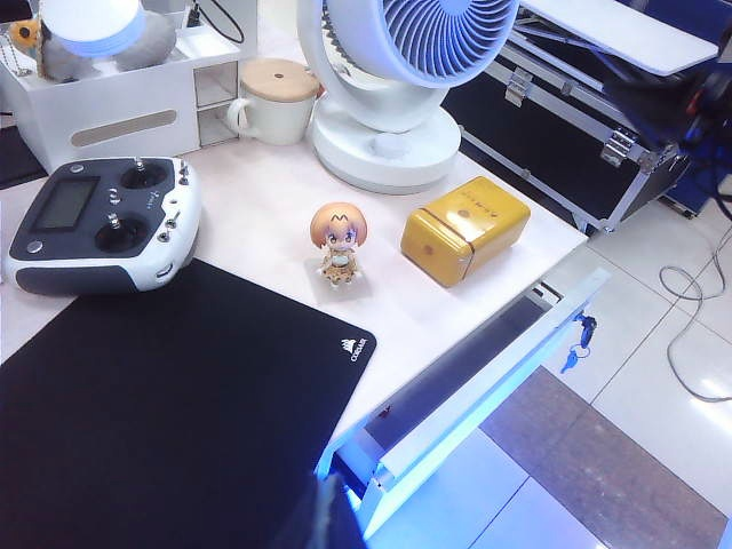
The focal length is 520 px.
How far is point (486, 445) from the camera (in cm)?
127.9
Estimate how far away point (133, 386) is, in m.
0.436
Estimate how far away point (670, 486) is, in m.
1.285
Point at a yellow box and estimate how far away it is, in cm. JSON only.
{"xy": [469, 225], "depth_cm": 57.0}
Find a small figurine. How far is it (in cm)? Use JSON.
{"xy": [339, 228], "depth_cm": 48.9}
